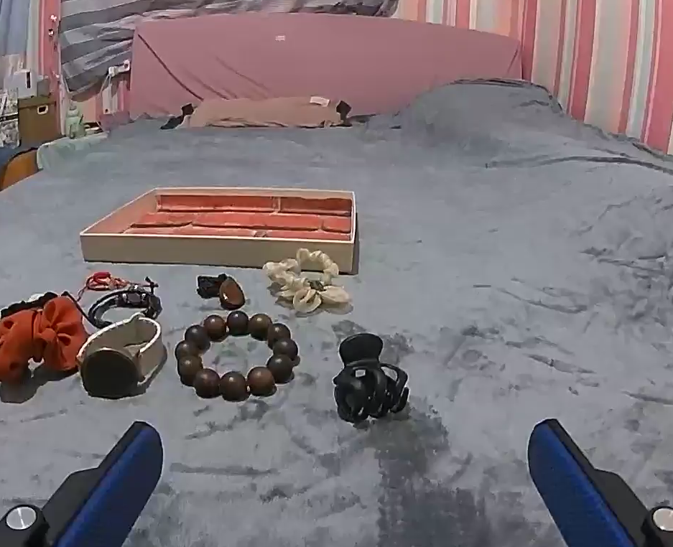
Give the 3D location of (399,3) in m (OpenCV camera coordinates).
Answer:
(0.318, -1.401, 1.974)

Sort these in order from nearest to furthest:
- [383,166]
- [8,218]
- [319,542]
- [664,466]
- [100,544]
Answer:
[100,544]
[319,542]
[664,466]
[8,218]
[383,166]

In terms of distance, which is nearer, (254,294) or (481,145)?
(254,294)

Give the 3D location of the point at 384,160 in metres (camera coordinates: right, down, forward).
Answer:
(0.124, -0.296, 1.130)

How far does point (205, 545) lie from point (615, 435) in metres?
0.274

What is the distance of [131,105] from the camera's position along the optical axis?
1970mm

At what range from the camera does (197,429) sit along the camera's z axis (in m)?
0.257

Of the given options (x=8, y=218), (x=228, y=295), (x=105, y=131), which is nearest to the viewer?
(x=228, y=295)

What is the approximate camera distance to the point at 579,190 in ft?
2.255

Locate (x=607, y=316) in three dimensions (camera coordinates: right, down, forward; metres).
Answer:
(0.291, 0.043, 0.413)

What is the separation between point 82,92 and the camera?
2.003 metres

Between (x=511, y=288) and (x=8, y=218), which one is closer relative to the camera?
(x=511, y=288)

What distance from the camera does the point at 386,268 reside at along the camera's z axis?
1.642 feet

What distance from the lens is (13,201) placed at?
749 mm

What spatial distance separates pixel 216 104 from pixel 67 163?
3.126ft

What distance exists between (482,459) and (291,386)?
0.141 m

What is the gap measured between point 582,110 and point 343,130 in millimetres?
1018

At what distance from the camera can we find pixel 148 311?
362 millimetres

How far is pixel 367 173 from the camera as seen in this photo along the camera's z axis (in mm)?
964

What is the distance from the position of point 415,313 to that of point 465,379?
98mm

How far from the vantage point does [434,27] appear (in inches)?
77.38

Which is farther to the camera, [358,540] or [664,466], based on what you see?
[664,466]

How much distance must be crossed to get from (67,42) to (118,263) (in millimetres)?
2166
